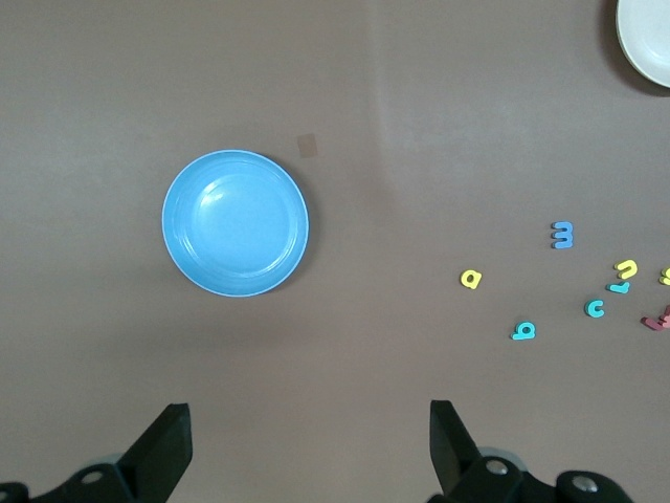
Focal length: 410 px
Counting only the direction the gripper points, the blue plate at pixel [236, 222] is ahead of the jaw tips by 40.7 centimetres.
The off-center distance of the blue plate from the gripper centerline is 13.2 centimetres to the left.
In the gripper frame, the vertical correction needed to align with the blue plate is 7.3 centimetres up.
